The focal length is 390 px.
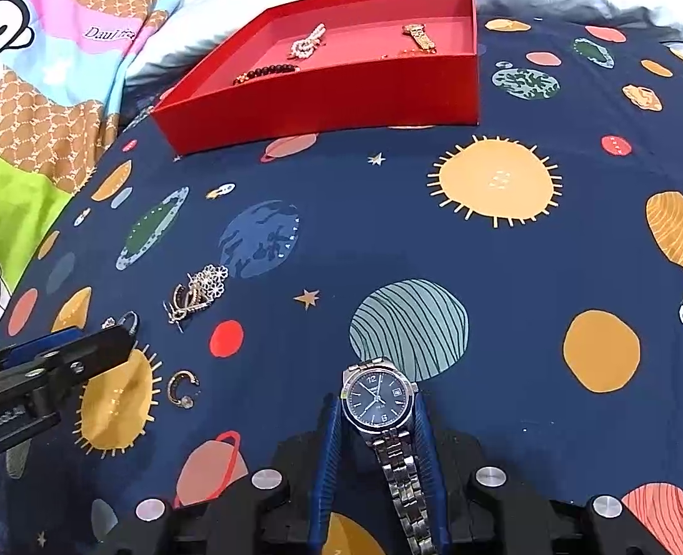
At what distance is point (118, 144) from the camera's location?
1.290ft

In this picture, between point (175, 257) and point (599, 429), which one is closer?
point (599, 429)

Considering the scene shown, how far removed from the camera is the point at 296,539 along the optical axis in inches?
2.29

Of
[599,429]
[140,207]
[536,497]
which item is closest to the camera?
[536,497]

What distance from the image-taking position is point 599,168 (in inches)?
6.90

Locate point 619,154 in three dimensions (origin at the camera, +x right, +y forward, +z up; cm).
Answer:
(16.1, 17.8, 7.8)

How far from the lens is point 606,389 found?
11.6 centimetres

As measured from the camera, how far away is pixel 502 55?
269mm

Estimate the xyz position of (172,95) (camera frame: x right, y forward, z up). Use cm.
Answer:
(-14.4, 27.9, 15.5)

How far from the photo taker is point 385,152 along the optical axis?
22.2 centimetres

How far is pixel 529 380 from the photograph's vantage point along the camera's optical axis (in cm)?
12.8

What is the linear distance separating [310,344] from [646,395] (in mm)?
141

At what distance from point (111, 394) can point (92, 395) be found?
0.062 ft

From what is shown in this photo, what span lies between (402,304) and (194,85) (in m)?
0.282

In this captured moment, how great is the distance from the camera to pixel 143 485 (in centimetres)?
14.6

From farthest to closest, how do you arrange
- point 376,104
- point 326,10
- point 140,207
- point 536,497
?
1. point 326,10
2. point 140,207
3. point 376,104
4. point 536,497

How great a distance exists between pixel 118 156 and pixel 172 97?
0.136 meters

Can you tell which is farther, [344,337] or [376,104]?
[376,104]

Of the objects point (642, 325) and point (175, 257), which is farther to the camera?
point (175, 257)

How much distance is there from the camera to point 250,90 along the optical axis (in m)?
0.231

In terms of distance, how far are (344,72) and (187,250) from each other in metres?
0.141

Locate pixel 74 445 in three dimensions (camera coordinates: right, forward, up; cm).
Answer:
(-15.7, 16.8, -9.0)

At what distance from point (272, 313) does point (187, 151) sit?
0.190 metres
